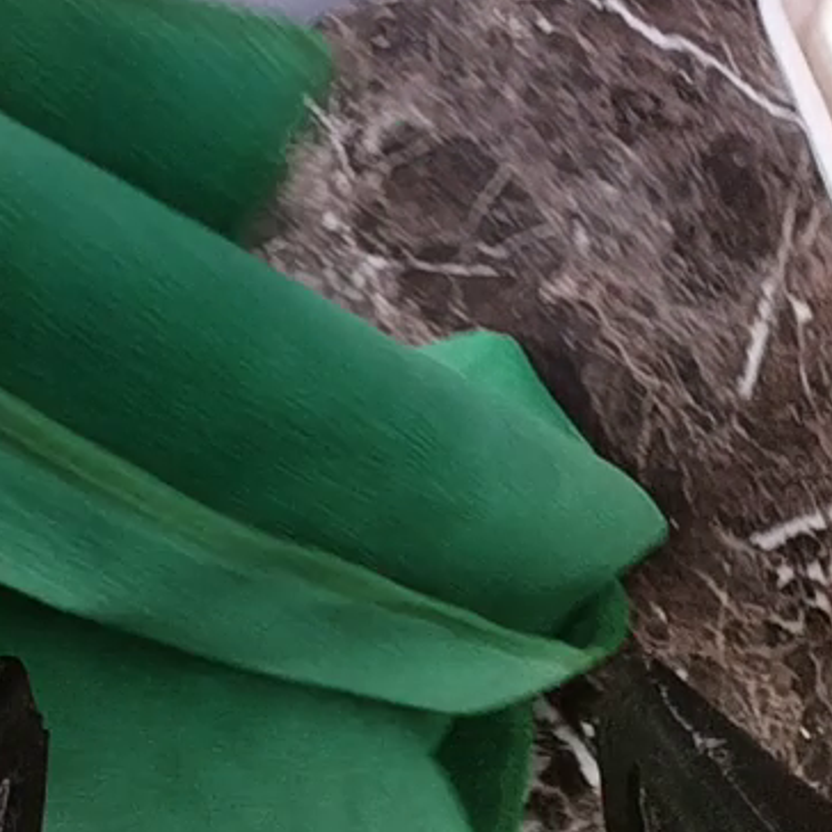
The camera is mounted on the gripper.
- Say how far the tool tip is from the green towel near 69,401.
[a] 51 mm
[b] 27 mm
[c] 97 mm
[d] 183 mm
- a
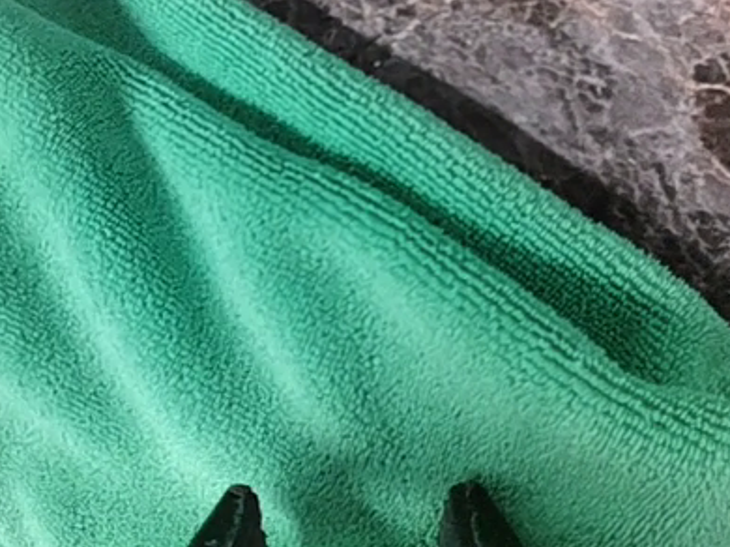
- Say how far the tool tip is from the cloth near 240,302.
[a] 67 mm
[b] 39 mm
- b
